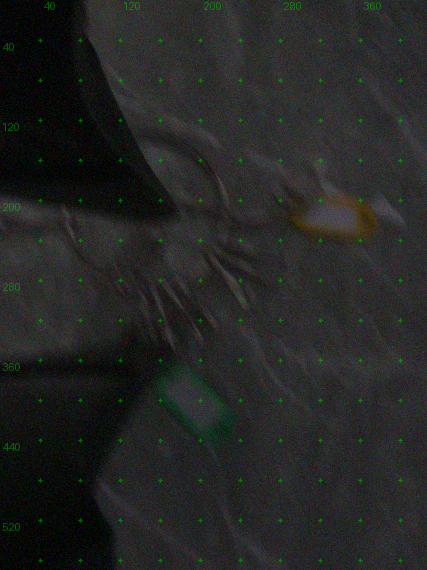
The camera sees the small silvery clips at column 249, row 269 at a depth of 8.5 in.
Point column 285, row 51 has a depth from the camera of 8.9 in.
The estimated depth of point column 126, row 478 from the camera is 8.0 in.
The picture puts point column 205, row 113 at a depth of 8.6 in.
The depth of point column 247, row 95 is 8.8 in.
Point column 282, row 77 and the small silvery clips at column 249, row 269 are 4.3 in apart.
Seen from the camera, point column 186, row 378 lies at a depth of 8.2 in.
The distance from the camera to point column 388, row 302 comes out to 9.0 in.
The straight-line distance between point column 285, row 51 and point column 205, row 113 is 2.3 in.
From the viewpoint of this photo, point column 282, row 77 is 8.9 in away.
